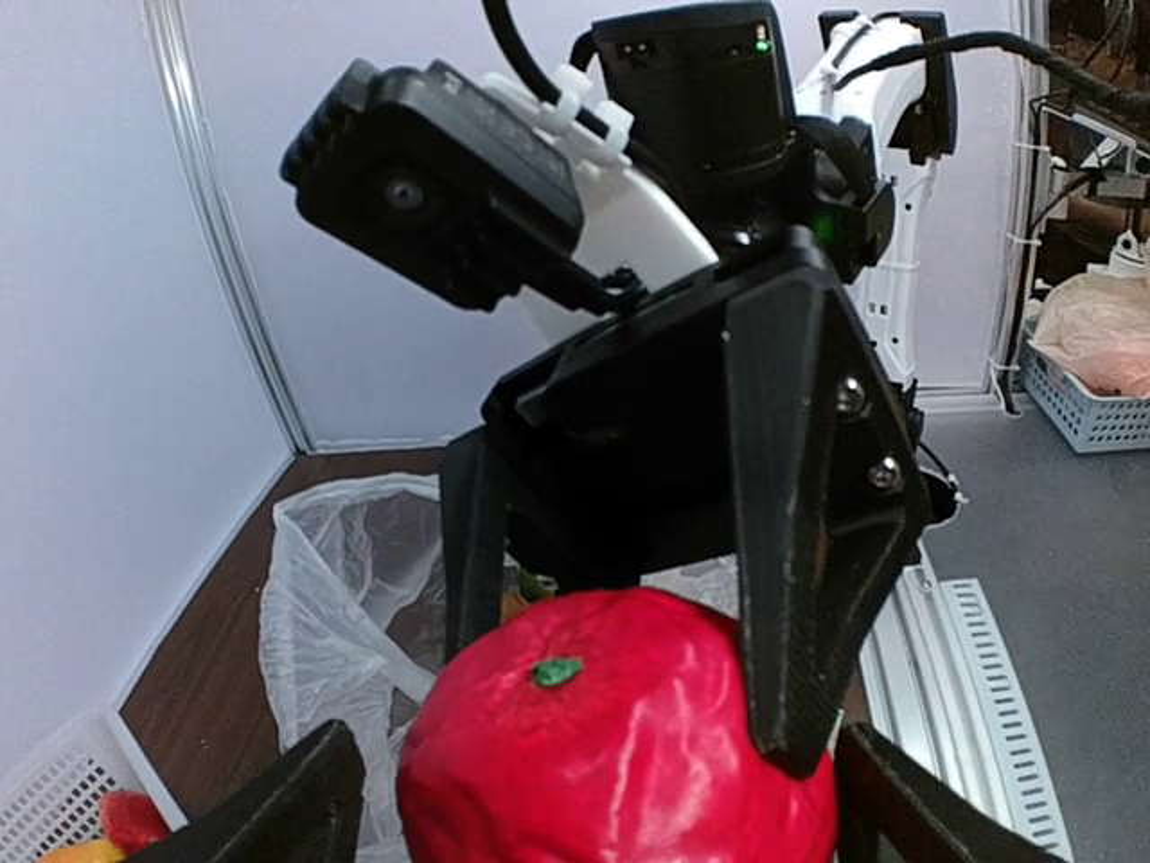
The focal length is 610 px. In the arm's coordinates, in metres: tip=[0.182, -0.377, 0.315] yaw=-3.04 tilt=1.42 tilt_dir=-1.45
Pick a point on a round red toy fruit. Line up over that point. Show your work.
Round red toy fruit: at (584, 736)
Going straight down, the gripper lands at: (597, 763)
Error right in the image ≈ 0.003 m
Error up in the image ≈ -0.010 m (measured parallel to the ground, though from here the point appears above the landing spot)
Image right, in the arm's axes = (cos(yaw), sin(yaw)) = (cos(-3.04), sin(-3.04)) = (-0.995, -0.101)
Image up, in the arm's axes = (-sin(yaw), cos(yaw)) = (0.101, -0.995)
Move = error right × image right + error up × image up = 0.003 × (-0.995, -0.101) + (-0.010) × (0.101, -0.995) = (-0.004, 0.010) m
Goal = tip + move = (0.182, -0.377) + (-0.004, 0.010) = (0.178, -0.367) m
Length of the move = √((-0.004)² + 0.010²) = 0.011 m
Lined up before moving (within 0.02 m)? 0.011 < 0.02, so yes
